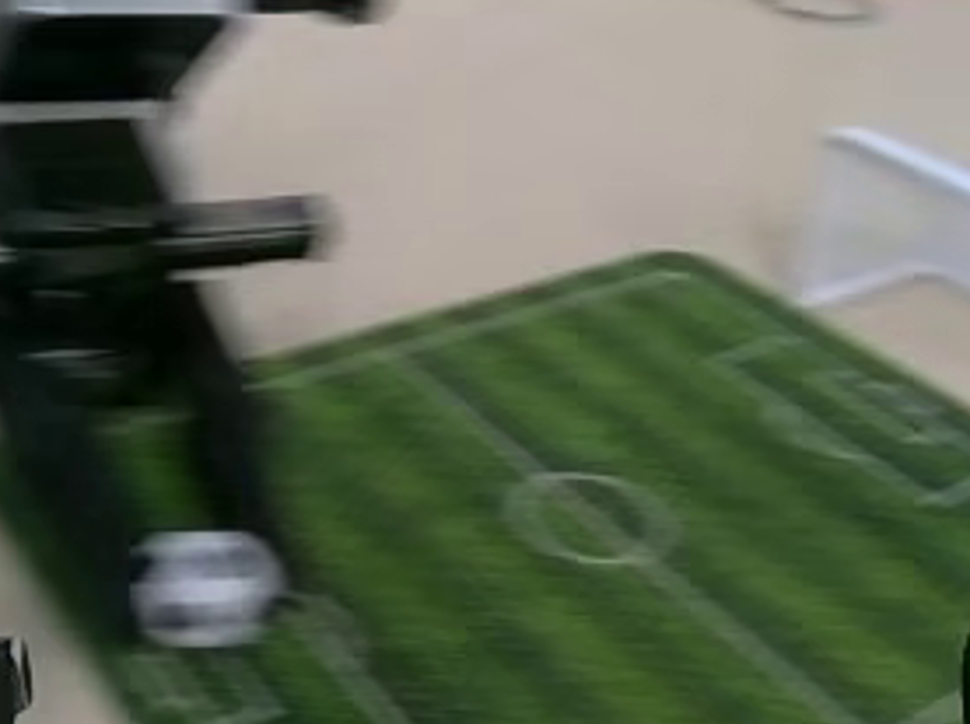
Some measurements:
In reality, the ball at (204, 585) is 28 millimeters wide.
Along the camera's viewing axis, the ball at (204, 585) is 249 millimeters out.
